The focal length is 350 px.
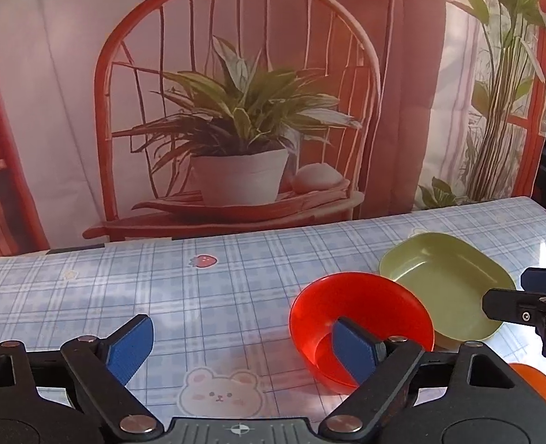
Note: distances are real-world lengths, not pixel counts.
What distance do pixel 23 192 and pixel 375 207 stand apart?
604 millimetres

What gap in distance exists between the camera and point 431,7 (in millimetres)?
432

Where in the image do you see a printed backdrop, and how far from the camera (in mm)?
[238,74], 435 mm

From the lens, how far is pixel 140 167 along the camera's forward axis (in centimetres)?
47.0

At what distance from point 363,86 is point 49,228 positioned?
531 mm

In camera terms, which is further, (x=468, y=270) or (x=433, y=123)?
(x=433, y=123)

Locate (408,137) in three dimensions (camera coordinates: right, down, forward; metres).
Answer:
(0.237, -0.148, 0.566)

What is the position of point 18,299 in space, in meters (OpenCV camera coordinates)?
(-0.298, 0.089, 0.327)

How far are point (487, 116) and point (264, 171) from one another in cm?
45.7

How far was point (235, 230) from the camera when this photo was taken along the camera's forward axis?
0.557 meters

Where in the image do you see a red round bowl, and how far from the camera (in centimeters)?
(368, 309), 29.6 centimeters

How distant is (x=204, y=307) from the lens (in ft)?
1.117

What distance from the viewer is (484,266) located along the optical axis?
0.356 m

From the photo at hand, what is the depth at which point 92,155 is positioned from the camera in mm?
441

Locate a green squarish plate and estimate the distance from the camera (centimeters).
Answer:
(444, 281), 36.3 centimeters

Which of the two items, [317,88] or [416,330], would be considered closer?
[416,330]

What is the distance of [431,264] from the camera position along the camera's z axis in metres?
0.380

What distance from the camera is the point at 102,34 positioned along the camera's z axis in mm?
354

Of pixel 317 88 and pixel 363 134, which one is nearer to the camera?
pixel 317 88

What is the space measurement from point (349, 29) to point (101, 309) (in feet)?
1.557
